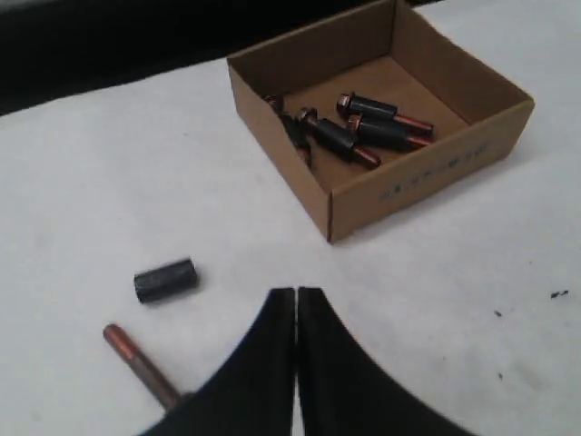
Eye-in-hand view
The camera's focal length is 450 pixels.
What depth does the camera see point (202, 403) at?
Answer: Approximately 68 millimeters.
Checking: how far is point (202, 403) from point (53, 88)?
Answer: Approximately 424 millimeters.
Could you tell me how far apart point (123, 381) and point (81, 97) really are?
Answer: Approximately 243 millimeters.
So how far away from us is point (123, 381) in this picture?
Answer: Approximately 238 millimeters.
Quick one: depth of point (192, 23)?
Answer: Approximately 425 millimeters.
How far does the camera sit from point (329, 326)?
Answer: Approximately 93 millimeters.
